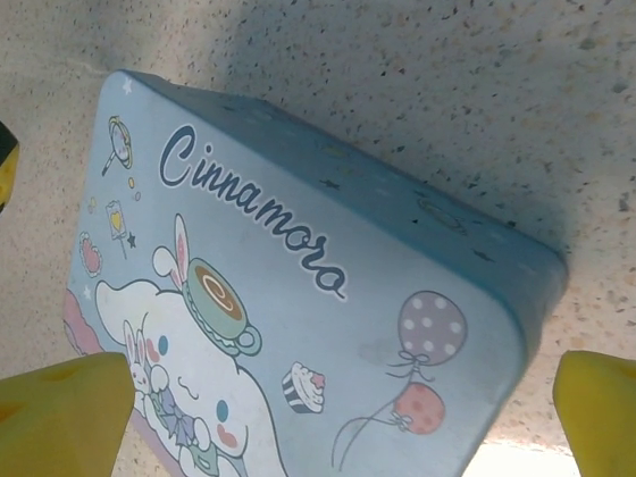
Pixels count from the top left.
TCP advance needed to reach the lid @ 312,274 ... 2.8 cm
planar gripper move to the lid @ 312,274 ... 0.7 cm left / 0.6 cm up
